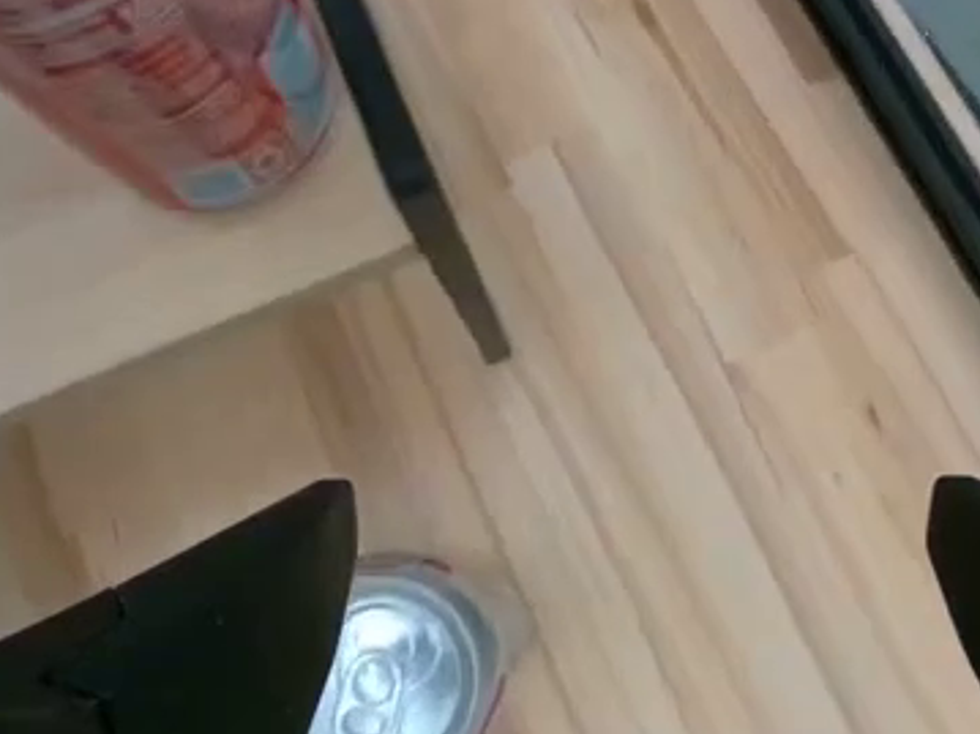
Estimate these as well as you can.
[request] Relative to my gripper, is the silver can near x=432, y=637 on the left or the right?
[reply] left
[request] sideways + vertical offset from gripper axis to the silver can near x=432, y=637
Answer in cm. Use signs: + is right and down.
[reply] -4.7, 10.0
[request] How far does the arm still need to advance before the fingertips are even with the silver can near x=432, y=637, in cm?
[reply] 10.2
